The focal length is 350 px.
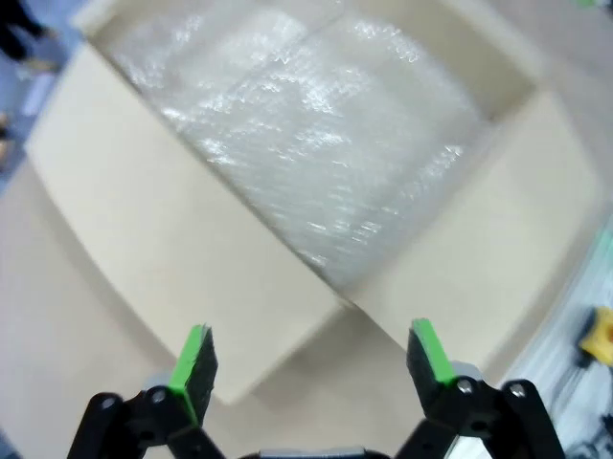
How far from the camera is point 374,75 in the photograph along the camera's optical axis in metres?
0.341

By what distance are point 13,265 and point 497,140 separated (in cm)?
53.4

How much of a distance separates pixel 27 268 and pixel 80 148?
0.194 m

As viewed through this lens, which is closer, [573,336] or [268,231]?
[268,231]

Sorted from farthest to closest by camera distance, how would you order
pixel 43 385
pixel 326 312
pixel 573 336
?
pixel 573 336 > pixel 43 385 > pixel 326 312

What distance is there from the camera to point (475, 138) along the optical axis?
33.3 cm

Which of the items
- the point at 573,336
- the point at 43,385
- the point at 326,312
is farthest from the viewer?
the point at 573,336

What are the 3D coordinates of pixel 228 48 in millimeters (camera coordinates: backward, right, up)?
(-345, -87, 210)

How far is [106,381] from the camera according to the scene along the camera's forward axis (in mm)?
308

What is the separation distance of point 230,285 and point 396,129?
225 mm

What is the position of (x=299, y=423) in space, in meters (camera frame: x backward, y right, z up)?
(-0.305, -0.007, -0.184)

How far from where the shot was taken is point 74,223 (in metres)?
0.259

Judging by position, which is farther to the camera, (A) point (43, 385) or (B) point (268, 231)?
(A) point (43, 385)

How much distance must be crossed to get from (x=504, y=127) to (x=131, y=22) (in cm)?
39.0

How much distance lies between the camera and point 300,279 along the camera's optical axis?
222 millimetres

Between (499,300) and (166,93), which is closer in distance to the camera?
(499,300)

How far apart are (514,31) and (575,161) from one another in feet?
0.801

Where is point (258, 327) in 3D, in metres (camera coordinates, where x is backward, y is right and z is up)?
(-0.231, -0.033, -0.064)

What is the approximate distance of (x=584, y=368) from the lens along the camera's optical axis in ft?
1.409

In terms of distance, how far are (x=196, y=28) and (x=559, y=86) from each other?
0.470m

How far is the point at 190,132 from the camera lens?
33.4 cm

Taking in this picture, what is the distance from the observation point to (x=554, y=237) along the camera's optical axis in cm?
23.9

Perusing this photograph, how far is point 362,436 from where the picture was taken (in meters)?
0.303
